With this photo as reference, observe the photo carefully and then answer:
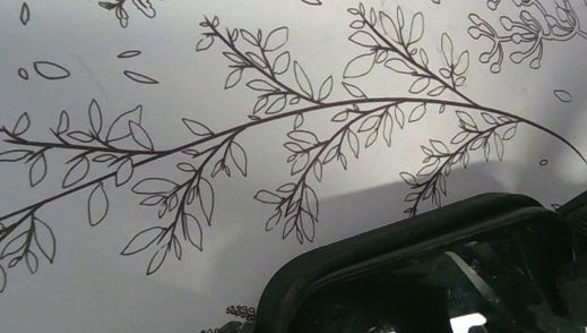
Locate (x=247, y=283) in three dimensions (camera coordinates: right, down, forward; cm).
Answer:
(-0.9, 2.3, 10.0)

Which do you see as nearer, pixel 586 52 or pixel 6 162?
pixel 6 162

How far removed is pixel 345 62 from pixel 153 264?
0.184 feet

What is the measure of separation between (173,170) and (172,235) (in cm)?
1.2

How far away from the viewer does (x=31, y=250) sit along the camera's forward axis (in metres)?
0.09

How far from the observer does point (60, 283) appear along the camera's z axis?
89 millimetres

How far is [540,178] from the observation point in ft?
0.41

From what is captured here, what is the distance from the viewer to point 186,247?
96 mm

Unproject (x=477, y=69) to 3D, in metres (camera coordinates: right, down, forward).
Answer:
(0.046, -0.024, 0.117)

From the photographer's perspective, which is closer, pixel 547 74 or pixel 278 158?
pixel 278 158

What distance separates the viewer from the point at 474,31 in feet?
0.38

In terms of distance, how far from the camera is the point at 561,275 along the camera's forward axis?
103mm

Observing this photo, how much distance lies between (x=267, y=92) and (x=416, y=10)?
0.135 feet

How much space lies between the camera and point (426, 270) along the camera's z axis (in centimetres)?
9.8

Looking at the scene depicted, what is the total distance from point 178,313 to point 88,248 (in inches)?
0.79

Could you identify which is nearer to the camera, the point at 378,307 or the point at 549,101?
the point at 378,307

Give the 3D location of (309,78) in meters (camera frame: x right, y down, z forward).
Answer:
(0.004, -0.018, 0.103)

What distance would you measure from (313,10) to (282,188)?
0.04 m

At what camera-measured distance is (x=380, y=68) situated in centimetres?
10.9

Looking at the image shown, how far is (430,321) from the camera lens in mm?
99

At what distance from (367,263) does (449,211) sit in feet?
0.08
